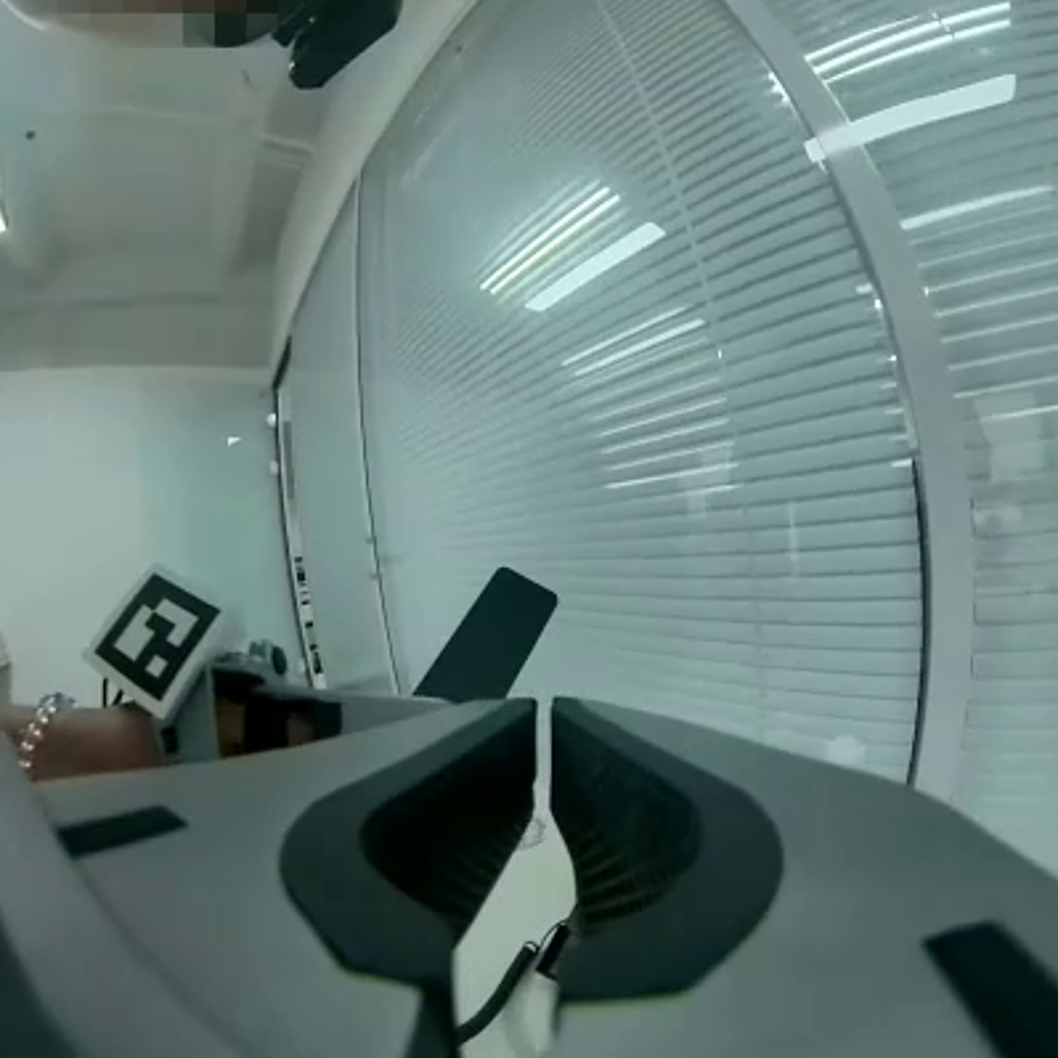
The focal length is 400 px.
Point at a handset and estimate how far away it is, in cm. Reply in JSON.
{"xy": [491, 629], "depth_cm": 23.8}
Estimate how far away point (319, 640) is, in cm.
157.7
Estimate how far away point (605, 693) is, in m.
0.496
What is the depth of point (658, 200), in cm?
37.4
